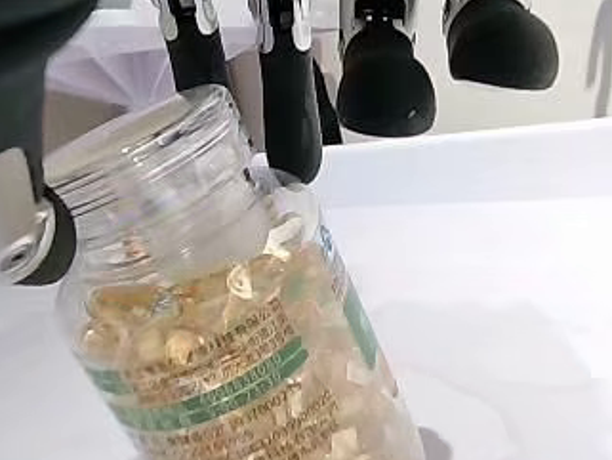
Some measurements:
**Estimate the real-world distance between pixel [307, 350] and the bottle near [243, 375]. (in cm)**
1.0 cm

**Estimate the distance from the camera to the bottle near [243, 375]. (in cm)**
8.6 cm

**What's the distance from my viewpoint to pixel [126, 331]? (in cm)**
8.4 cm

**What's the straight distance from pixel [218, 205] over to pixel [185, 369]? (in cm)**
2.3 cm

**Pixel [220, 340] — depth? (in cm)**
8.4 cm

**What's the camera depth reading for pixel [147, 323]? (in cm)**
8.4 cm

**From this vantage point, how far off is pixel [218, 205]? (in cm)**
8.5 cm

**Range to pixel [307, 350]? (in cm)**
9.1 cm

